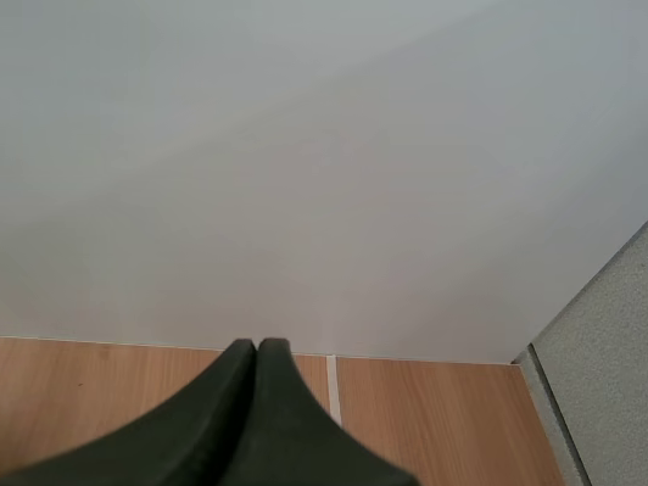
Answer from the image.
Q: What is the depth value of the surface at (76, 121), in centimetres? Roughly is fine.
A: ~34 cm
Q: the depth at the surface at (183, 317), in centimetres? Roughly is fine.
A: ~53 cm
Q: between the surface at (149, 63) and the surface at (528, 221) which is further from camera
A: the surface at (528, 221)
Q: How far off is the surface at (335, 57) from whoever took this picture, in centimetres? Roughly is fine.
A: ~31 cm
